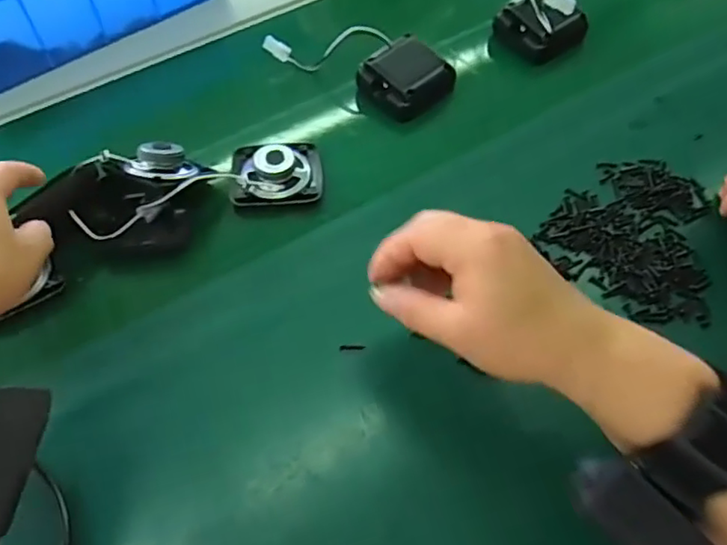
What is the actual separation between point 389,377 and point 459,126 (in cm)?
24.0

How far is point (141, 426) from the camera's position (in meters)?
0.387

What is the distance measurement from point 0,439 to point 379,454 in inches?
9.06

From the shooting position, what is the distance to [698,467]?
0.915 feet

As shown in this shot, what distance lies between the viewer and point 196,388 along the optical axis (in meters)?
0.409

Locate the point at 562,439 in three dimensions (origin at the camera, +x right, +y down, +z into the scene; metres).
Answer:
(0.117, 0.099, 0.360)

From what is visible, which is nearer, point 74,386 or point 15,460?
point 15,460

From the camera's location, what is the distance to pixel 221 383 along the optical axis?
415 millimetres

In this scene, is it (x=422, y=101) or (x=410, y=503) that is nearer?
(x=410, y=503)

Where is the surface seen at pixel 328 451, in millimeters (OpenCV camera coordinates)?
(-24, 123, 411)

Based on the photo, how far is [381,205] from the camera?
48.1cm

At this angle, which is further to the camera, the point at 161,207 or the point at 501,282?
the point at 161,207

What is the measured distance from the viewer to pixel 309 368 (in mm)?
424

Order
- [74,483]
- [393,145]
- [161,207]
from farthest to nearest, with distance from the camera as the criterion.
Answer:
[393,145] → [161,207] → [74,483]

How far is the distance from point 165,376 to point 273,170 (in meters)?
0.175

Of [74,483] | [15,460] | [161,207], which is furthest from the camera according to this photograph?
[161,207]

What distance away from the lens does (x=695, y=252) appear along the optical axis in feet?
1.455

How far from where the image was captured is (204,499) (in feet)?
1.270

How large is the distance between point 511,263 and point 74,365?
0.276m

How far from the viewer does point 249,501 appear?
39.6 cm

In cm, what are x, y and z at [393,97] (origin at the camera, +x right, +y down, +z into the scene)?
(2.6, -15.1, 51.5)

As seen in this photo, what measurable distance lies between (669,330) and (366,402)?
212 mm

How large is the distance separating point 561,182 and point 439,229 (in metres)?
0.218
